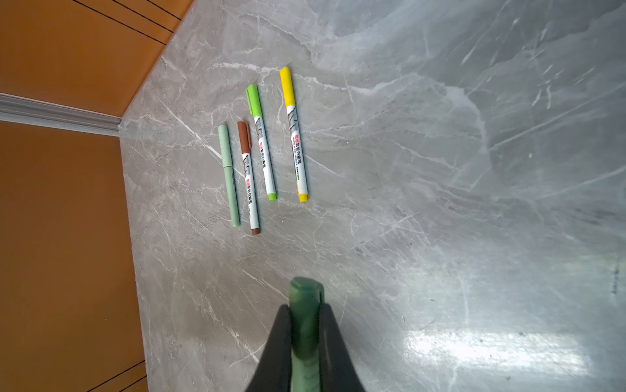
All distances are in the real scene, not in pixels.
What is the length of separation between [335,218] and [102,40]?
58.2 cm

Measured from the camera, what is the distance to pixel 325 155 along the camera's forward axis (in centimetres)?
23.0

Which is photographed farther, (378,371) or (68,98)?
(68,98)

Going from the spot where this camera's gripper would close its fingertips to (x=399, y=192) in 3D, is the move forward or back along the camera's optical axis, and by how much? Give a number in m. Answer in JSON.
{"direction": "forward", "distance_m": 0.092}

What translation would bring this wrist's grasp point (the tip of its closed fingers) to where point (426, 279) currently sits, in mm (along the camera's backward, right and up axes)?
(-81, 96, -15)

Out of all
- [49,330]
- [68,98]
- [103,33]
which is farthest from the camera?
[68,98]

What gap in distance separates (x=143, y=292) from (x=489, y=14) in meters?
0.734

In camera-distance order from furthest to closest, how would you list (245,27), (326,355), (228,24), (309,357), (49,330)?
(49,330) > (228,24) > (245,27) > (309,357) > (326,355)

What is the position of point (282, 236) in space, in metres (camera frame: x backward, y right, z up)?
(-0.265, -0.028, -0.051)

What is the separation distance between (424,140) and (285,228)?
0.168 meters

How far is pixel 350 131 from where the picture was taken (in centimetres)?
21.3

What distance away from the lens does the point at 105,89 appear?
0.554m

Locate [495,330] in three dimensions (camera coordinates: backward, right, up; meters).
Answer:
(-0.151, 0.131, -0.089)

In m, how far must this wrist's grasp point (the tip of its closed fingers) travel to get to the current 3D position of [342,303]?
0.140

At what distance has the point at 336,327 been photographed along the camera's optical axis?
0.257 ft

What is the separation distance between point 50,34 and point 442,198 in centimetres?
68.7

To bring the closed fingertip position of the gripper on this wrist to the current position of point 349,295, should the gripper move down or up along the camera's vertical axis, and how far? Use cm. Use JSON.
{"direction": "down", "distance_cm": 4.5}

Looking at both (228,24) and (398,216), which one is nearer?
(398,216)

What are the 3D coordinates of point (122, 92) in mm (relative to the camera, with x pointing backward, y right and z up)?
(-576, -482, 242)

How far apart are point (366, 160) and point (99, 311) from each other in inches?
28.19

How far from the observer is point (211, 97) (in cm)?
35.2

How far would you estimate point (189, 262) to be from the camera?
0.398 m

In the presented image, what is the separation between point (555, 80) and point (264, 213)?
0.885ft

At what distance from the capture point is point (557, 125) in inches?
5.26

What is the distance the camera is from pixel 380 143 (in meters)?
0.196

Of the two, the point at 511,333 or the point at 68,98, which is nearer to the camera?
the point at 511,333

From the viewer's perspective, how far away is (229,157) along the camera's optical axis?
317mm
